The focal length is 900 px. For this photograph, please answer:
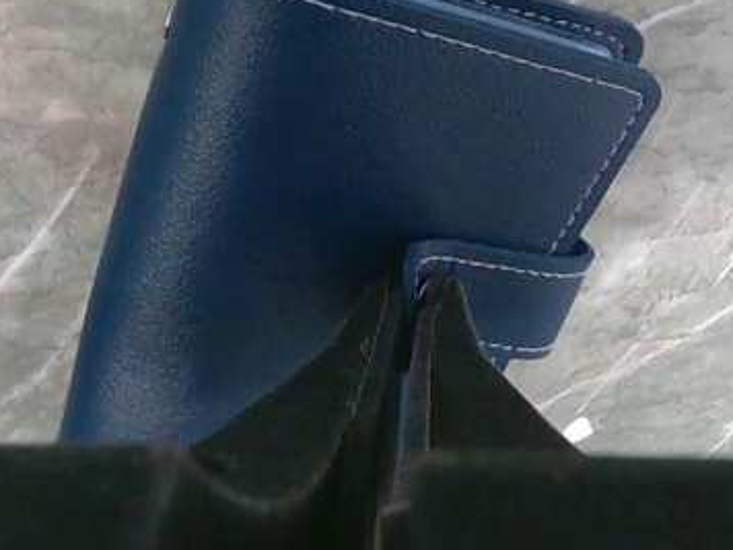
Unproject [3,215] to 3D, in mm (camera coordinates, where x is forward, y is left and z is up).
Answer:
(140, 55, 9)

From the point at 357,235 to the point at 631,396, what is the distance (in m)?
0.10

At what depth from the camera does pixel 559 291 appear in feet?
0.50

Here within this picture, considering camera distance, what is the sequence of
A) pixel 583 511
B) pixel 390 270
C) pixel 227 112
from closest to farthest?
pixel 583 511, pixel 227 112, pixel 390 270

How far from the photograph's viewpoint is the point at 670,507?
0.105ft

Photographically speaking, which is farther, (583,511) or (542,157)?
(542,157)

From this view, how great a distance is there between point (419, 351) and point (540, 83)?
1.84 inches

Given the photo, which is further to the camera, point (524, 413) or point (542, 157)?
point (542, 157)

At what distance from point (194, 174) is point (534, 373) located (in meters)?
0.10

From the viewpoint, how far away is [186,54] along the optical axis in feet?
0.39

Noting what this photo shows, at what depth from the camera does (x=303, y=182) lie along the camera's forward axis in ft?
0.43

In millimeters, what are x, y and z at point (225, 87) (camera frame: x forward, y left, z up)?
(120, 19, 25)

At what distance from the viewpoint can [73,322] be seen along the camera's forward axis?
156mm

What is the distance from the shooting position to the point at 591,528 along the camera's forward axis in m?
0.03

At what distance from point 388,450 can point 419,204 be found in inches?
2.49

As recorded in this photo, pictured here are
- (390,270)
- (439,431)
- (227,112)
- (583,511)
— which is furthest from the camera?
(390,270)

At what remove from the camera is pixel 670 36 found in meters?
0.15

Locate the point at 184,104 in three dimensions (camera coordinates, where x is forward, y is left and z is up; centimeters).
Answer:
(12.2, 2.4, 2.3)

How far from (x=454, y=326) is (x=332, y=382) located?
0.02m

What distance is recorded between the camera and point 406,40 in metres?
0.12

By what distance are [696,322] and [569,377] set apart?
3.3cm

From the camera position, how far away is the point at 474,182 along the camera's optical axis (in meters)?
0.14
